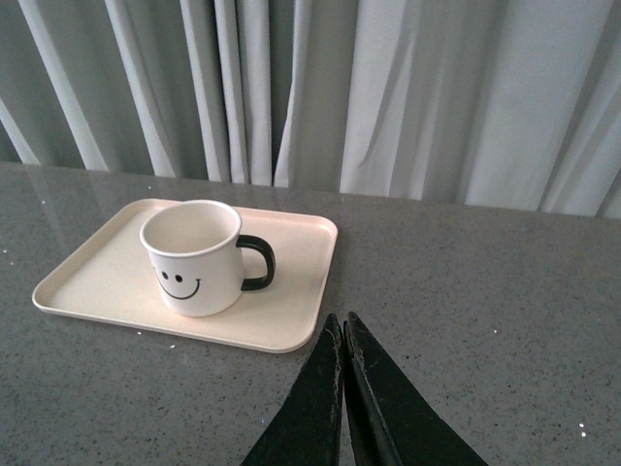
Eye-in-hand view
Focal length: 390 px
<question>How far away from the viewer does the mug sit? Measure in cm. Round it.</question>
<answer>42 cm.</answer>
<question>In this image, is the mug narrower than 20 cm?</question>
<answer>Yes.</answer>
